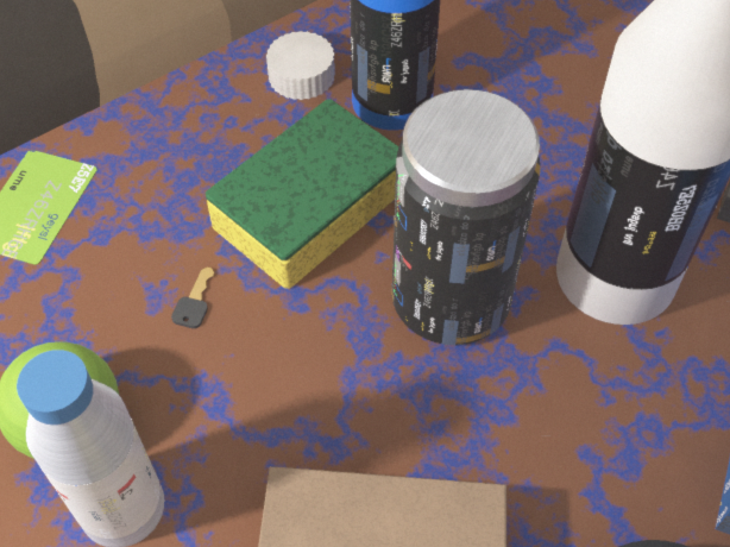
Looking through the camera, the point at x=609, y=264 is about 0.576 meters away.
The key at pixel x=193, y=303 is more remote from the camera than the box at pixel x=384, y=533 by 0.108 meters.
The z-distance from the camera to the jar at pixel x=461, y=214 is 0.501 meters.
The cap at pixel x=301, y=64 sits 0.717 meters from the camera.
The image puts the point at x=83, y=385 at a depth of 0.431 meters.
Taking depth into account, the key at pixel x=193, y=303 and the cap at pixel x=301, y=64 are 0.202 meters apart.
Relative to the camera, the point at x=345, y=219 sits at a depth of 0.635 meters.
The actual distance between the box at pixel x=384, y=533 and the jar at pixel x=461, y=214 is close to 0.168 meters.
